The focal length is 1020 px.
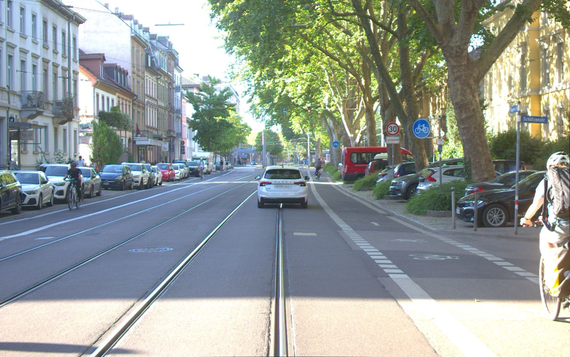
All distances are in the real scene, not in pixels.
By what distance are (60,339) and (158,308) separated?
2.01m

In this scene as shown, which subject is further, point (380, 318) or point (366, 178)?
point (366, 178)

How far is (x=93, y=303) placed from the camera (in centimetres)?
1126

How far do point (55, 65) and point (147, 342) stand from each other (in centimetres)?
6038

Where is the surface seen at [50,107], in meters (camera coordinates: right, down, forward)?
(-14.02, -4.02, 61.34)

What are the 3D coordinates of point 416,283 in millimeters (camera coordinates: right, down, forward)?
(1727, 1395, 13226)

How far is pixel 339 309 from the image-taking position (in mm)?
10782

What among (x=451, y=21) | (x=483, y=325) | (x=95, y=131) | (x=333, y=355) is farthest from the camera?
(x=95, y=131)

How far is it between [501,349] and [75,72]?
67524 millimetres

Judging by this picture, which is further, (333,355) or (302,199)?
(302,199)

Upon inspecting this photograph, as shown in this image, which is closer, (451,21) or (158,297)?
(158,297)

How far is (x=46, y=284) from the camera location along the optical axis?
43.4 ft

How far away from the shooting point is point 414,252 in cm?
1774

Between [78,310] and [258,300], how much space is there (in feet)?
6.58

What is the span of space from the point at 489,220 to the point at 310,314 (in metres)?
16.0

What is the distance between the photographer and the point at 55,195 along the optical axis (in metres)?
38.6

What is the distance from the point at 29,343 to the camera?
8.84 meters

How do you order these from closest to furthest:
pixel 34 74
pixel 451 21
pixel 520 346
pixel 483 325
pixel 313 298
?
pixel 520 346 → pixel 483 325 → pixel 313 298 → pixel 451 21 → pixel 34 74

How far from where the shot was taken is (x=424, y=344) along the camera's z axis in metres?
8.72

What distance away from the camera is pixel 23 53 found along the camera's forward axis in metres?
58.8

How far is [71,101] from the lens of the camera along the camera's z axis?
68.8 metres

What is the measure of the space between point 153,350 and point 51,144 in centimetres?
5894

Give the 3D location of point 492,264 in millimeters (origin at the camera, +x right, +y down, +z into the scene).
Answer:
(3269, 1378, 15862)
